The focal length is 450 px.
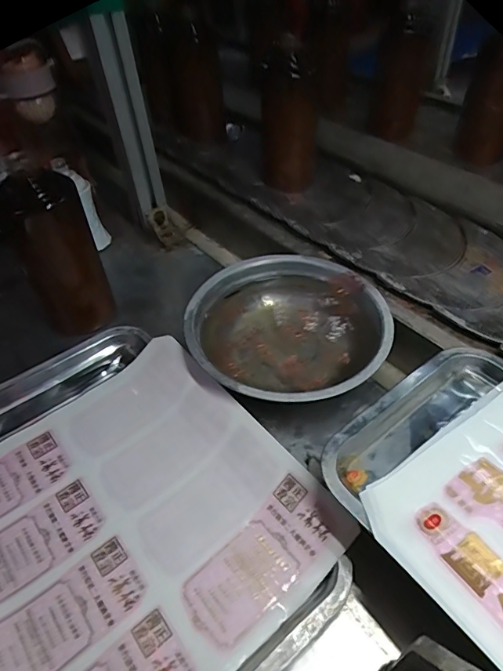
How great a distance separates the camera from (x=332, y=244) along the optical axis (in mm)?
581

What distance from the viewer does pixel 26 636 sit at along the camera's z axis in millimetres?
308

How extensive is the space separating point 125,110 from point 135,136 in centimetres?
3.5

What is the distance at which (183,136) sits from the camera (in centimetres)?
88.7

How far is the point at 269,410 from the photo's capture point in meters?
0.447

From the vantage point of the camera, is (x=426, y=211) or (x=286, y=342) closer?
(x=286, y=342)

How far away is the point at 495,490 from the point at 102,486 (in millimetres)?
313

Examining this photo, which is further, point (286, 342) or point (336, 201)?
point (336, 201)

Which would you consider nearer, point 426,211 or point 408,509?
point 408,509

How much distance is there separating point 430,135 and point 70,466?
0.826m

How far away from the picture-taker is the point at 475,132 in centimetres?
70.2

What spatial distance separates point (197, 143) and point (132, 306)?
1.328 ft

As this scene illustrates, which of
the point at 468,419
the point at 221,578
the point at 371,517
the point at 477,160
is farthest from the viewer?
the point at 477,160

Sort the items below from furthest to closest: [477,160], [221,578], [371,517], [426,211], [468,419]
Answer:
[477,160], [426,211], [468,419], [221,578], [371,517]

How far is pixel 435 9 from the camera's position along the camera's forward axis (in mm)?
884

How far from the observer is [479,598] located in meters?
0.270

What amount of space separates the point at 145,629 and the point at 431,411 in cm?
27.6

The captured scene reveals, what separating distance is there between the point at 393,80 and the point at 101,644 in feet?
3.005

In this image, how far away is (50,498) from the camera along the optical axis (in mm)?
380

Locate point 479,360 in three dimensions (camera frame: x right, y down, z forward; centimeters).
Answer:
(20.7, 2.3, 40.7)

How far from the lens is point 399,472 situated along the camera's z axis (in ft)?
1.110

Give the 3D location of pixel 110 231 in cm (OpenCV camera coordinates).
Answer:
(-23.2, -17.1, 73.9)

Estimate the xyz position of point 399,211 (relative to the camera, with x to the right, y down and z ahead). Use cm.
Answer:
(21.2, -17.7, 63.9)
